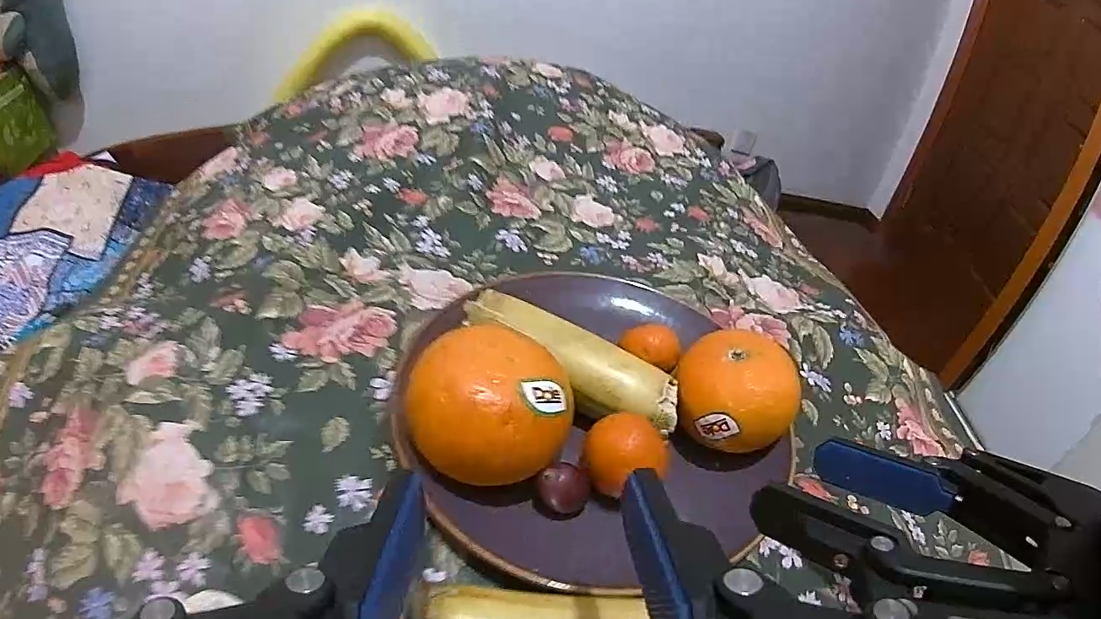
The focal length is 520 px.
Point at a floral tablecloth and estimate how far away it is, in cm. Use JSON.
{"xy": [189, 347], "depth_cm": 22.0}
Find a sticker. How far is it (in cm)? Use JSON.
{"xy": [544, 397], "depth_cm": 19.1}
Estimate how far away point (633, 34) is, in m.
1.27
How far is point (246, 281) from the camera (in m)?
0.27
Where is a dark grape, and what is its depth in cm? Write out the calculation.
Location: (562, 488)
Edge pixels: (541, 502), (588, 478)
Size in pixels = sqrt((588 - 541)^2 + (502 - 478)^2) = 53 px
Real size ≈ 2.1 cm
Depth = focal length * real size / size in pixels = 520 * 2.1 / 53 = 20.6 cm
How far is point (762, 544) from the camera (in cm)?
20.7
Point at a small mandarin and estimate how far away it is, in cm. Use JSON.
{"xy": [623, 453], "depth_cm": 20.2}
